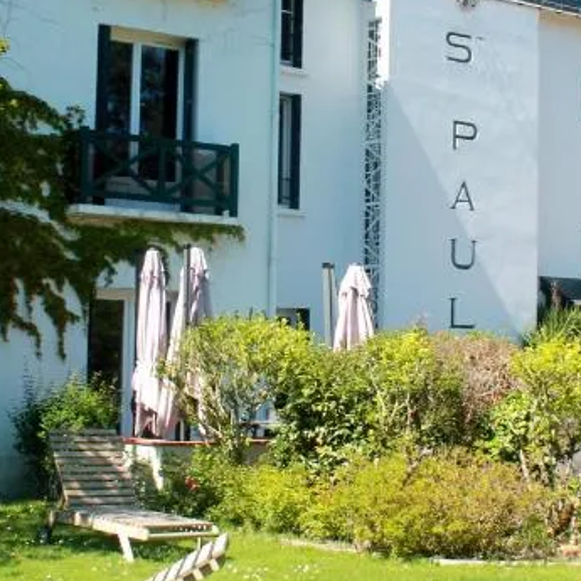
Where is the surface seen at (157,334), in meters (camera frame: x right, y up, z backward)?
(-1.46, -0.48, -15.49)

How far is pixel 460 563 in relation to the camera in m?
11.5

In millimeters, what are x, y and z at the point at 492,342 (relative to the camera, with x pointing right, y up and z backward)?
(2295, -592, -15996)

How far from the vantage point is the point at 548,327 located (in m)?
21.6

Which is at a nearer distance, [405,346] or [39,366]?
[405,346]

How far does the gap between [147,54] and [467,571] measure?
9719 mm

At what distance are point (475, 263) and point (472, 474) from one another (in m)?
9.85

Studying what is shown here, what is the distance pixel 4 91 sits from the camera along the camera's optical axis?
16.9m

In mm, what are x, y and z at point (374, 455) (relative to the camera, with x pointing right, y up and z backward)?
(846, -1654, -14221)

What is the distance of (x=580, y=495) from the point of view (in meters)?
12.7

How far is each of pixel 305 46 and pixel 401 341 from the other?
794 centimetres

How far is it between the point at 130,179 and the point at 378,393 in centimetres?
528

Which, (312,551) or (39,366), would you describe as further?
(39,366)

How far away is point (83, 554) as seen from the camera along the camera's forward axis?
11811 mm

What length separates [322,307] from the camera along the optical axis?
20835 millimetres

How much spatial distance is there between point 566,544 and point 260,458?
365 centimetres

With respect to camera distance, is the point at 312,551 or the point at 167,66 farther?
the point at 167,66

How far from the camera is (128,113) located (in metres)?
18.3

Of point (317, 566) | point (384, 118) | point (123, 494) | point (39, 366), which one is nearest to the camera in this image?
point (317, 566)

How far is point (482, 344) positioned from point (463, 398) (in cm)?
126

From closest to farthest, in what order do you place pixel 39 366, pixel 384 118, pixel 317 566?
pixel 317 566
pixel 39 366
pixel 384 118

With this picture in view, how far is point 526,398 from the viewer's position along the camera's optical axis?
14017 millimetres

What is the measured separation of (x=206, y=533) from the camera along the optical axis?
1180 cm
